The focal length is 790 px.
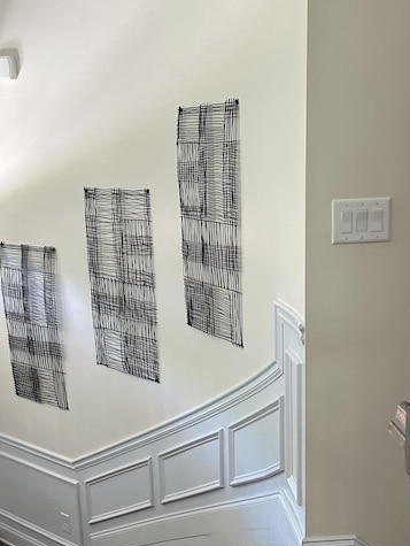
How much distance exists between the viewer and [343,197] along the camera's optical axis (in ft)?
7.44

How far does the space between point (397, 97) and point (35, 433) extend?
11.1 ft

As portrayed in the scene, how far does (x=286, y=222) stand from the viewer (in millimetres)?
2620

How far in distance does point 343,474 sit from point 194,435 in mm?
1278

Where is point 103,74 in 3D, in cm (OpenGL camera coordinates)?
(-48, 94, -389)

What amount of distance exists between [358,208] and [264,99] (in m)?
0.69

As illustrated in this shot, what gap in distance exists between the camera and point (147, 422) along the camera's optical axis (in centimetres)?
399

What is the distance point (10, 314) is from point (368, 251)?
3.00 metres

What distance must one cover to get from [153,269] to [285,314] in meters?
1.24

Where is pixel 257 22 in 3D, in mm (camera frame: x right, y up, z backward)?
(182, 845, -2758)

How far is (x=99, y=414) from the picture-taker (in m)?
4.34

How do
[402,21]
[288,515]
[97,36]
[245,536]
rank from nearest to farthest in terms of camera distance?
[402,21], [288,515], [245,536], [97,36]

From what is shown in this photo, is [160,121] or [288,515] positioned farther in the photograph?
[160,121]

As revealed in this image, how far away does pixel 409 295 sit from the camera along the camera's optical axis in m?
2.33

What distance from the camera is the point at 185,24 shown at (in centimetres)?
331

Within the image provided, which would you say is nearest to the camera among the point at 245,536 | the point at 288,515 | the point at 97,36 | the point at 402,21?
the point at 402,21

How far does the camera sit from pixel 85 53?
13.1 ft

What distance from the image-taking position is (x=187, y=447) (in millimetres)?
3651

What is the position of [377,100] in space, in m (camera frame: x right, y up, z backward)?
(0.48, 0.48, -2.24)

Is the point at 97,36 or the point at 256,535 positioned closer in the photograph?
the point at 256,535

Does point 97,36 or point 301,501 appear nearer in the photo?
point 301,501

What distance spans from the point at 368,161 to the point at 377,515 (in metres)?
1.11

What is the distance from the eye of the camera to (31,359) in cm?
470
